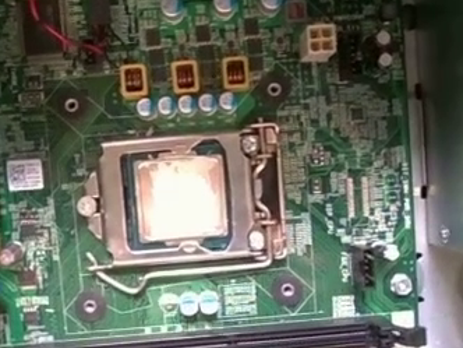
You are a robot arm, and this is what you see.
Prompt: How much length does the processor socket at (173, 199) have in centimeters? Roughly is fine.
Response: 7

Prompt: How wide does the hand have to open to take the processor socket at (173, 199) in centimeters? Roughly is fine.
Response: 5

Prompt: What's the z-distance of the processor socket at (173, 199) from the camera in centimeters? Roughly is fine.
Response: 20

